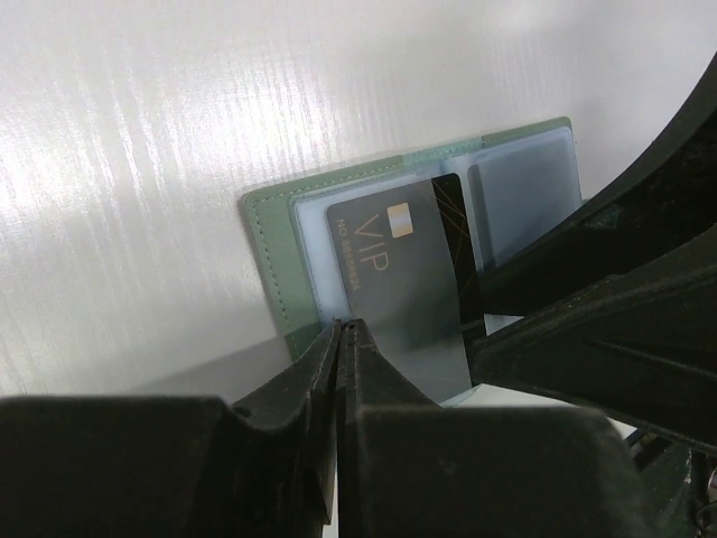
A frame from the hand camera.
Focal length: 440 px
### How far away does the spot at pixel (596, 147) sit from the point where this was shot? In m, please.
About 0.221 metres

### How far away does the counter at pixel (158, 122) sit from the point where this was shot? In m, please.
About 0.123 metres

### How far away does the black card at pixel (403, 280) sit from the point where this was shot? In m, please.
About 0.160 metres

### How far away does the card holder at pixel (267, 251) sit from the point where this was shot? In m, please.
About 0.142 metres

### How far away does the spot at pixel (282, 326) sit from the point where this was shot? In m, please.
About 0.146 metres

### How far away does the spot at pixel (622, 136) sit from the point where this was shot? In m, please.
About 0.232 metres

